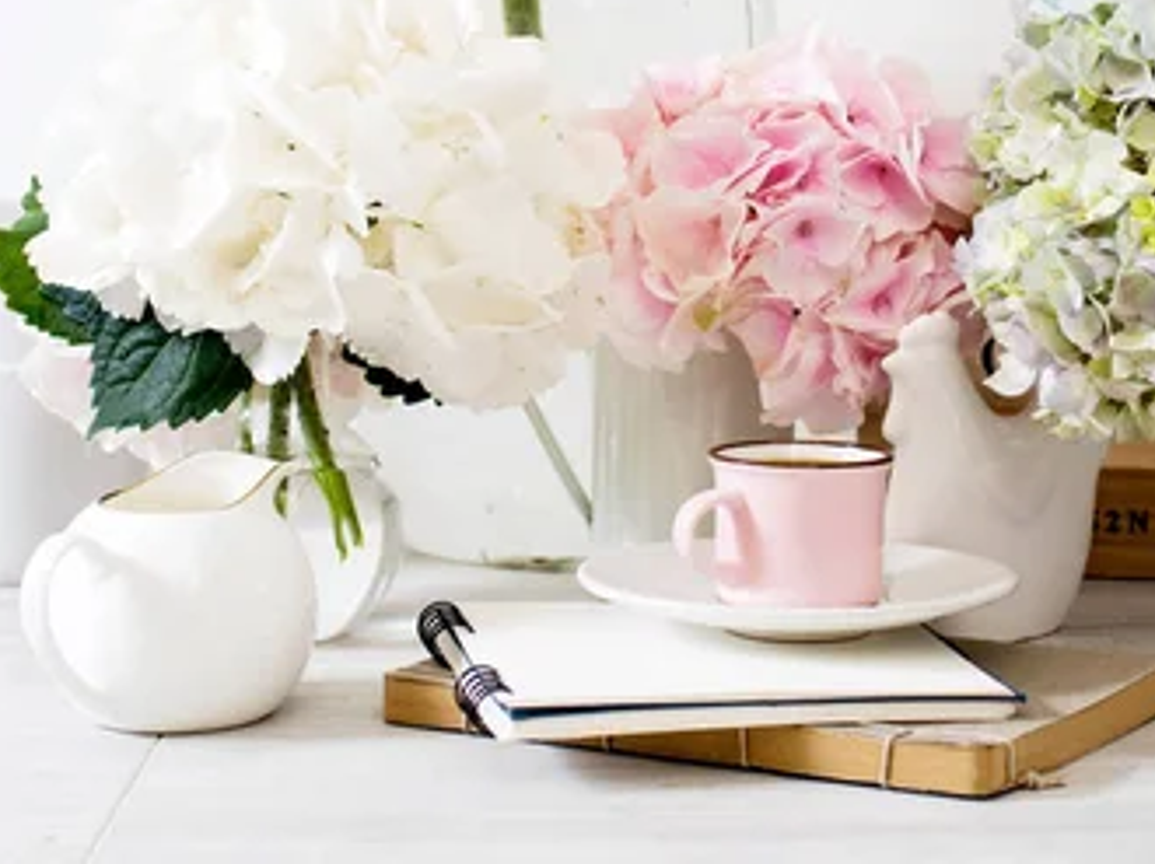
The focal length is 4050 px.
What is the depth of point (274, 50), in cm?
138.8
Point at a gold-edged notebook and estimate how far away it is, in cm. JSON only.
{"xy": [901, 753], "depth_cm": 129.6}
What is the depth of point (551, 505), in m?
1.623
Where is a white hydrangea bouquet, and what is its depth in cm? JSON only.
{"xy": [316, 204], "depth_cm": 138.1}
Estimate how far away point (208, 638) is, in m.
1.352
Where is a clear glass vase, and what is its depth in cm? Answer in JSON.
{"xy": [593, 57], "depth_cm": 160.8}
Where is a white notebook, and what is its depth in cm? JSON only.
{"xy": [694, 673], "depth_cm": 133.8}
